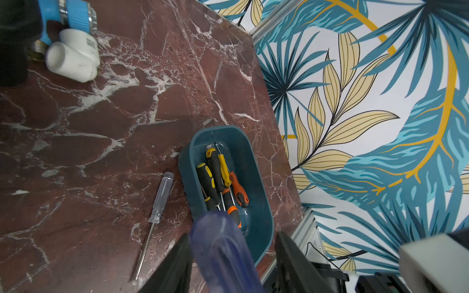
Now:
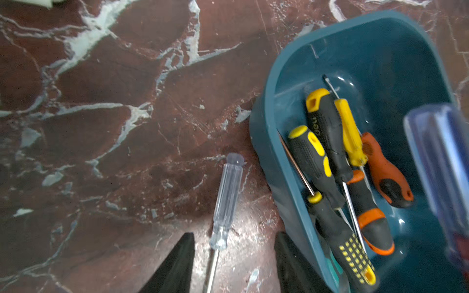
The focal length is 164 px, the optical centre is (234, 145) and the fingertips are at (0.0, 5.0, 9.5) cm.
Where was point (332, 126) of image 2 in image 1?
[216, 165]
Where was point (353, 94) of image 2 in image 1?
[227, 152]
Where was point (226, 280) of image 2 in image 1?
[154, 247]
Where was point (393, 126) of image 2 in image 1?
[242, 169]
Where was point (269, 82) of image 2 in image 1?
[192, 141]
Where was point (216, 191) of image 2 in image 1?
[156, 192]
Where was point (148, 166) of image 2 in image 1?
[116, 174]
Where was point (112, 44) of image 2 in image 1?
[107, 104]
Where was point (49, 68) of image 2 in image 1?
[64, 109]
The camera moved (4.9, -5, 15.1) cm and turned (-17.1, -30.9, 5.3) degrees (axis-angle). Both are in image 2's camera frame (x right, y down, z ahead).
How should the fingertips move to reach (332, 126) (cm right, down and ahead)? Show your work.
Same point in image 1: (216, 165)
Lens distortion: small
Without the rotation = (216, 165) rotated by (17.1, 30.9, -5.3) degrees = (310, 111)
Disparity in x = 310 - 332 = -22 px
Pixels from centre = 310 - 234 = 76 px
Depth = (focal length * move right - pixels from centre * move ahead) / disparity = (164 * 4.9 - 76 * 15.1) / (-22) = (803.6 - 1147.6) / (-22) = -344 / (-22) = 15.6 cm
Right of the camera = (x - centre x) * depth / focal length = (332 - 234) * 15.6 / 164 = 9.3 cm
Down from the camera = (y - centre y) * depth / focal length = (126 - 145) * 15.6 / 164 = -1.8 cm
Offset = (right, down, depth) - fingertips = (9.3, -1.8, 15.6) - (0.0, 5.0, 9.5) = (9.3, -6.8, 6.1) cm
Would closing now pinch that exact spot? no
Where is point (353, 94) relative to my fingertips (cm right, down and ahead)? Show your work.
Same point in image 1: (227, 152)
Lens distortion: small
Without the rotation = (227, 152) rotated by (17.1, 30.9, -5.3) degrees = (323, 94)
Disparity in x = 323 - 353 = -30 px
Pixels from centre = 323 - 234 = 89 px
Depth = (focal length * move right - pixels from centre * move ahead) / disparity = (164 * 4.9 - 89 * 15.1) / (-30) = (803.6 - 1343.9) / (-30) = -540.3 / (-30) = 18.0 cm
Right of the camera ~ 13.1 cm
Down from the camera ~ -5.3 cm
Offset = (right, down, depth) - fingertips = (13.1, -5.3, 18.0) - (0.0, 5.0, 9.5) = (13.1, -10.3, 8.5) cm
Would closing now pinch that exact spot? no
